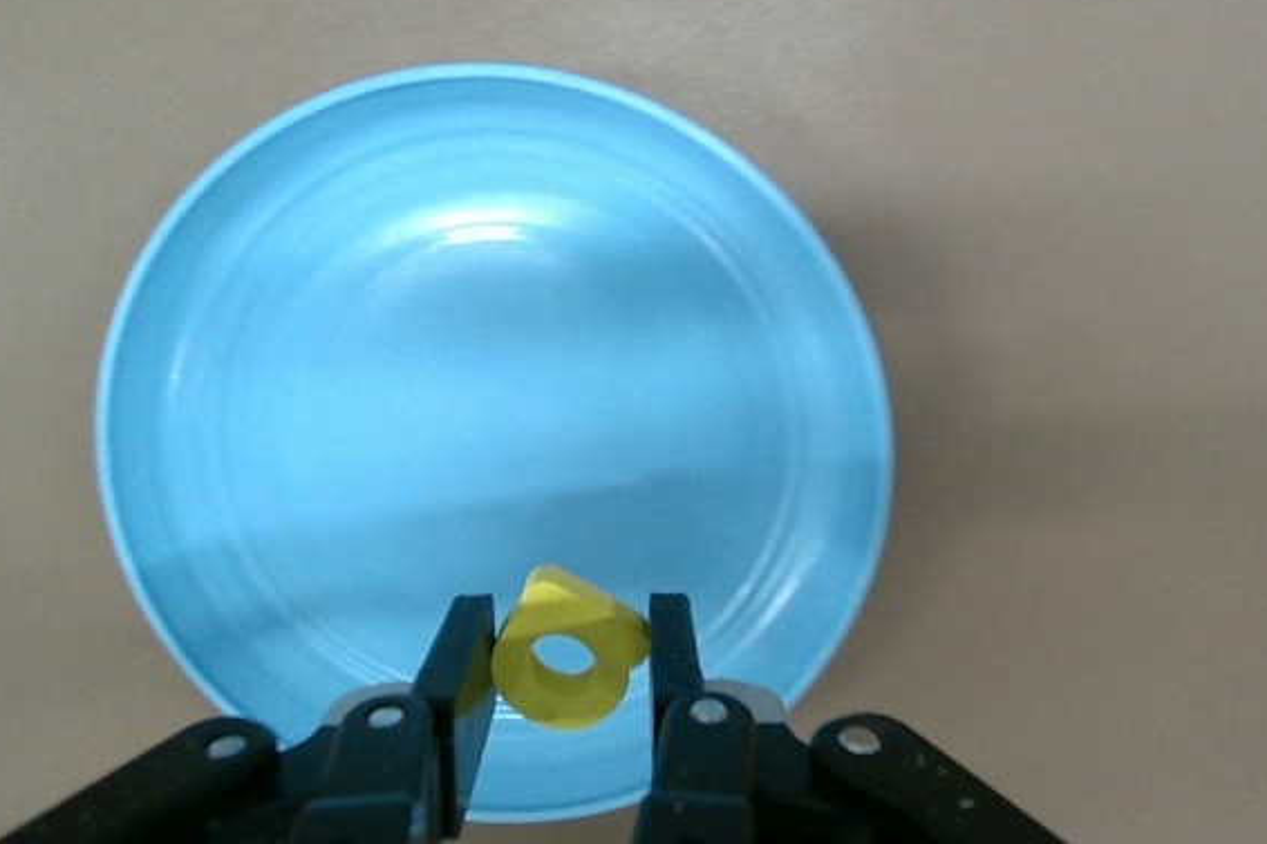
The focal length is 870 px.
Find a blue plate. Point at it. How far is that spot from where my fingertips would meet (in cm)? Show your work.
Where the fingertips would meet: at (568, 644), depth ≈ 16.4 cm
Blue plate: at (477, 323), depth ≈ 22.3 cm
Forward = object depth − fingertip depth = 22.3 − 16.4 = 5.9 cm
Right of the fingertips ≈ -2.7 cm
Down from the fingertips ≈ -6.1 cm
Distance = √(forward² + right² + down²) = √(5.9² + (-2.7)² + (-6.1)²) = 8.9 cm
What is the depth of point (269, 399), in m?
0.225
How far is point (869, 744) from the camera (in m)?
0.107
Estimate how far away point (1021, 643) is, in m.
0.244
